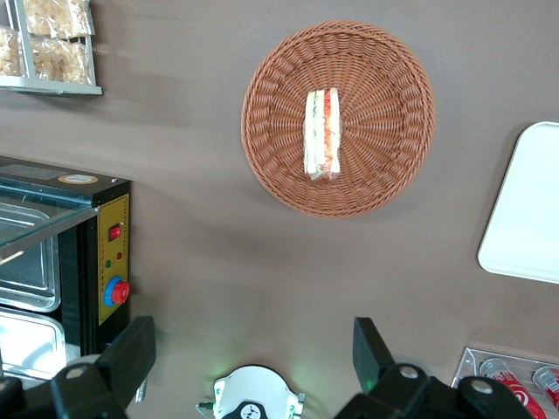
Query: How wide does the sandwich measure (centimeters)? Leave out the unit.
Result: 5.5
